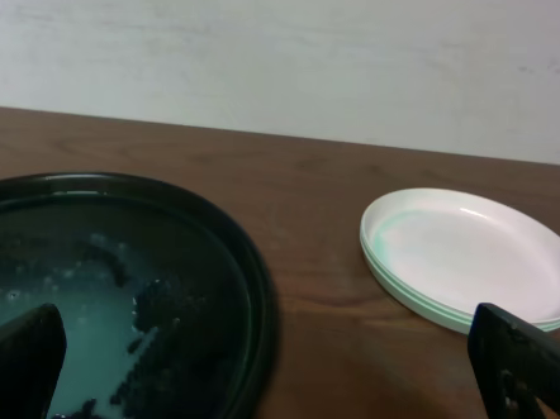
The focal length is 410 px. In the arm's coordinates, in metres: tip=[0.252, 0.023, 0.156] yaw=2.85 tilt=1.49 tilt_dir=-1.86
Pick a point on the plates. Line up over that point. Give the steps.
Plates: at (474, 257)
Where the gripper would land: below the image
Gap right in the image ≈ 0.204 m
Gap up in the image ≈ 0.239 m
Image right, in the arm's axes = (cos(yaw), sin(yaw)) = (cos(2.85), sin(2.85)) = (-0.958, 0.287)
Image up, in the arm's axes = (-sin(yaw), cos(yaw)) = (-0.287, -0.958)
Move = gap right × image right + gap up × image up = 0.204 × (-0.958, 0.287) + 0.239 × (-0.287, -0.958) = (-0.264, -0.170) m
Goal = tip + move = (0.252, 0.023) + (-0.264, -0.170) = (-0.012, -0.147) m
Length of the move = √((-0.264)² + (-0.170)²) = 0.314 m
Lined up before moving (within 0.02 m)? 0.314 ≥ 0.02, so no
